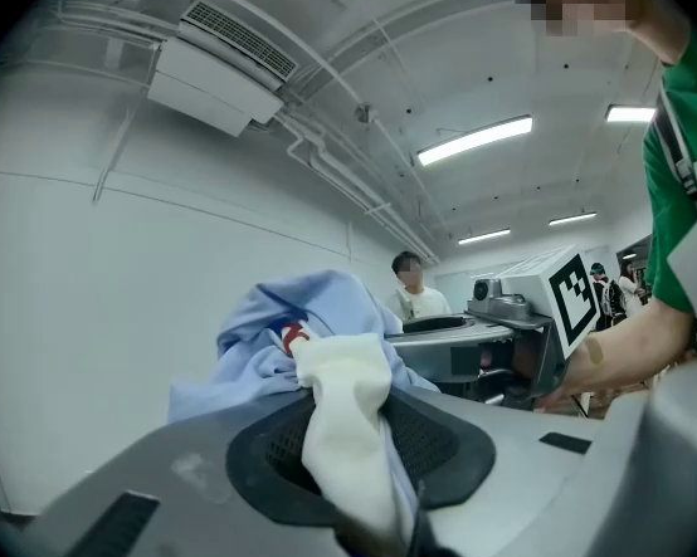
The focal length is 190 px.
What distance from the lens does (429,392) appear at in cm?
7.3

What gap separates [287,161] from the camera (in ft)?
6.56

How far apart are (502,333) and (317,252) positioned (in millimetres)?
2133

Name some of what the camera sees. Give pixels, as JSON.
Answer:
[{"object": "blue cloth", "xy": [278, 337]}]

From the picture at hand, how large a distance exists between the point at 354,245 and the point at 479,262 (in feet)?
12.40

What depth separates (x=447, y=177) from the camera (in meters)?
3.08

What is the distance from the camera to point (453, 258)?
195.30 inches

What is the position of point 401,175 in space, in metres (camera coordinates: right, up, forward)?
(0.934, 1.842, 3.105)

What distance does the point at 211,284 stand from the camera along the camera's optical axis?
3.957 feet

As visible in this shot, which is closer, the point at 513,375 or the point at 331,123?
the point at 513,375

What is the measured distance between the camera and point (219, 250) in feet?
4.23

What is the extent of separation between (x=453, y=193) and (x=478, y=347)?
440.8cm

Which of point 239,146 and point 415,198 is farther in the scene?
point 415,198

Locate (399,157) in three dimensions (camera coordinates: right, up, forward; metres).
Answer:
(0.785, 1.911, 2.686)

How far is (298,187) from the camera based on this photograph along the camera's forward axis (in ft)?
6.87

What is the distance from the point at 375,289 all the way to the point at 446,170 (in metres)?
2.44

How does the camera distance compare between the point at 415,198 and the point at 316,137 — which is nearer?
the point at 316,137

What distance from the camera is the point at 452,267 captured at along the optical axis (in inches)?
194.80
